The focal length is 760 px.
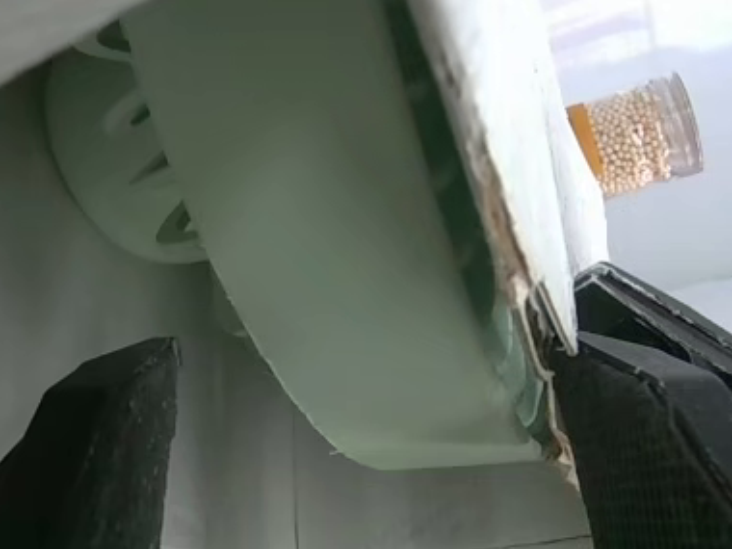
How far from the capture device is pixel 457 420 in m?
0.09

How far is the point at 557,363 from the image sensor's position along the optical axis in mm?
96

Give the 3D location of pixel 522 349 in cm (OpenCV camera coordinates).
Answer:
(1.7, 0.8, 8.3)

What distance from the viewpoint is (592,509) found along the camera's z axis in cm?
8.8

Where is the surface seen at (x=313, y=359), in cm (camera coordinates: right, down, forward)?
(-0.6, 1.0, 8.8)

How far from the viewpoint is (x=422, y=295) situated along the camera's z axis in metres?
0.08

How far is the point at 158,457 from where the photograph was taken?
0.314ft

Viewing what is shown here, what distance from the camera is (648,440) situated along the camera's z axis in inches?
2.94

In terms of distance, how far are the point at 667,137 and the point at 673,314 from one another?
0.32 metres

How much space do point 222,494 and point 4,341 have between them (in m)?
0.07

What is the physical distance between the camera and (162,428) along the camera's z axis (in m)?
0.10

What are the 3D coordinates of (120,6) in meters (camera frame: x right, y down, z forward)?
(-0.016, -0.017, 0.048)

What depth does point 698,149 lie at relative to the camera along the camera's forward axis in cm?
42.2

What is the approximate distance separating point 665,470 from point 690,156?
1.297 feet

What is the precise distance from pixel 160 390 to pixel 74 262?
0.153 feet

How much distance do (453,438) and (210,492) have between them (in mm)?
83

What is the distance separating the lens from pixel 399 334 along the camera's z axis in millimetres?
82
